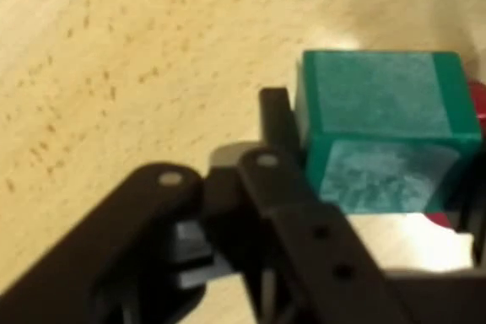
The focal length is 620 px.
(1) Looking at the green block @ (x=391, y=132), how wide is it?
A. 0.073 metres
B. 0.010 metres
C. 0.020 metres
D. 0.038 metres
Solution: D. 0.038 metres
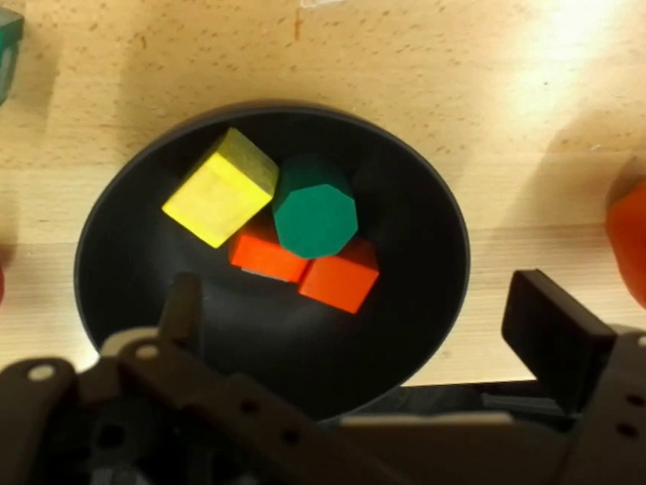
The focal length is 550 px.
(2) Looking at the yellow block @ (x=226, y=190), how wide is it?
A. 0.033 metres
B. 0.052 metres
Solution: A. 0.033 metres
